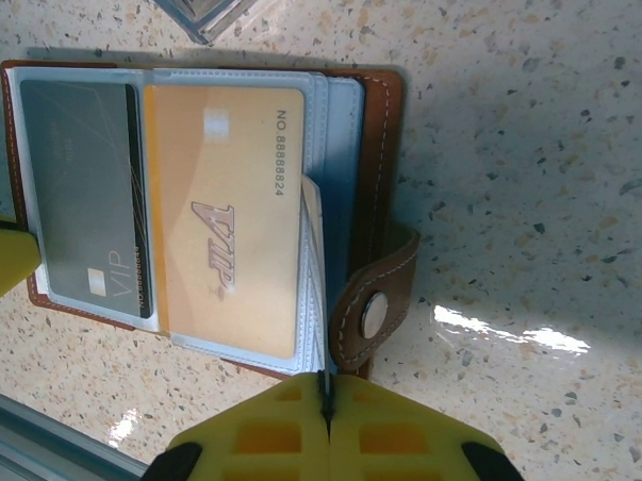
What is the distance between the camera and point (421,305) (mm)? It's roughly 125 millimeters from the lens.
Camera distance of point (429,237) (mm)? 119 millimeters, roughly.
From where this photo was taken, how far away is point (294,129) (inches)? 4.5 inches or so.
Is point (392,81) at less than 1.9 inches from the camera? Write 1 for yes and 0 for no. 0
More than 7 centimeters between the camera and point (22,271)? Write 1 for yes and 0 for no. 1
